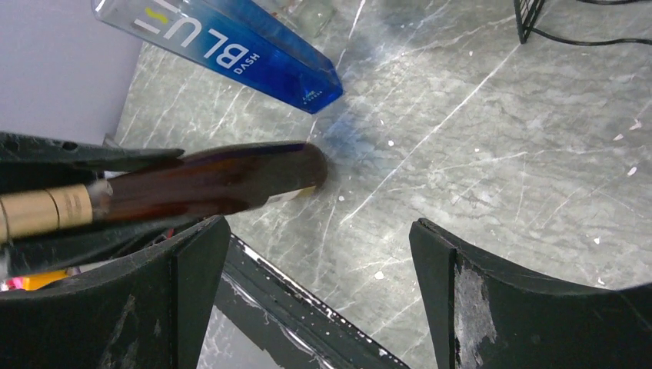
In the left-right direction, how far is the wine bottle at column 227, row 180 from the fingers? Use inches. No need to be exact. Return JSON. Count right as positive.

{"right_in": -4}

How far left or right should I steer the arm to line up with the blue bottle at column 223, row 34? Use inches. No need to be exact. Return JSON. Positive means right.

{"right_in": -3}

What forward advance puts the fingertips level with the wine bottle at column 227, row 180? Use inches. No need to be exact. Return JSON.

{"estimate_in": 5}

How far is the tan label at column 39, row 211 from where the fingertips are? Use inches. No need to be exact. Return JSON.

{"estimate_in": 8}

